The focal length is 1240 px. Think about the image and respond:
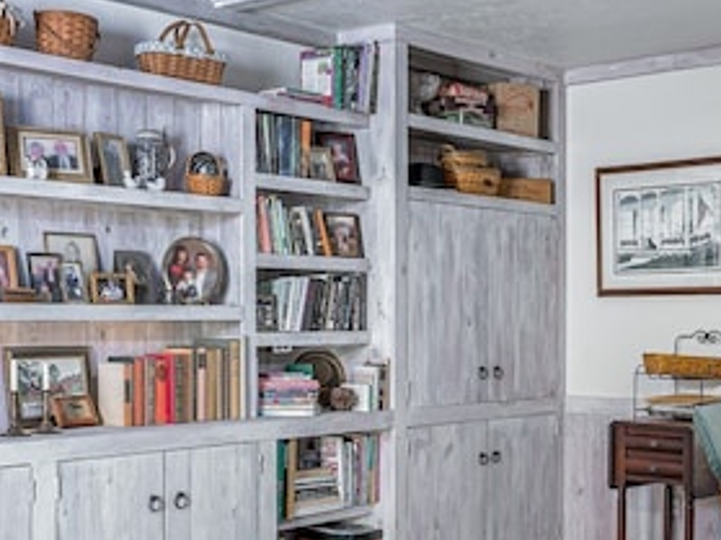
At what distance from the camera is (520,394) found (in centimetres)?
620

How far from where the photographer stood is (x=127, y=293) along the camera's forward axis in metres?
4.78

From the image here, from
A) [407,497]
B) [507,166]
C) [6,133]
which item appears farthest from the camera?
[507,166]

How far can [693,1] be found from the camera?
509cm

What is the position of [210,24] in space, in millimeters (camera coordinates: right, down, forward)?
(-628, -1033, 5387)

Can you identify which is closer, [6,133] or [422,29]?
[6,133]

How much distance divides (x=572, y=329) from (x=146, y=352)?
2441 millimetres

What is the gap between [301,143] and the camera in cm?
540

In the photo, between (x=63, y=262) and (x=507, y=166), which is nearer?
(x=63, y=262)

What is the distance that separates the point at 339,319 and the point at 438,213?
0.72 meters

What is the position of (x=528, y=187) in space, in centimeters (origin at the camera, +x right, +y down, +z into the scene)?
(86, -42, 635)

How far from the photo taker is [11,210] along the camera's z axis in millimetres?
4638

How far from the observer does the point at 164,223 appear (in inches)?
202

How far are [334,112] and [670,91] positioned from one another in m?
1.78

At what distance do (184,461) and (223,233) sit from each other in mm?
1004

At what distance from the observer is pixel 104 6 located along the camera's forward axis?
5019 mm

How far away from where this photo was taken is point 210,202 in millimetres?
4929

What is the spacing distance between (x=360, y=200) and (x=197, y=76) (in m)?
1.04

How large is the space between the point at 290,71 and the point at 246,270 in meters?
1.14

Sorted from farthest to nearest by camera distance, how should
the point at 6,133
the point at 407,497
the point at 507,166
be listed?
1. the point at 507,166
2. the point at 407,497
3. the point at 6,133

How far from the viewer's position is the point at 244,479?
4.85 m

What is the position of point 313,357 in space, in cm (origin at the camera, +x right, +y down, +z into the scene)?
(-21, 40, 565)
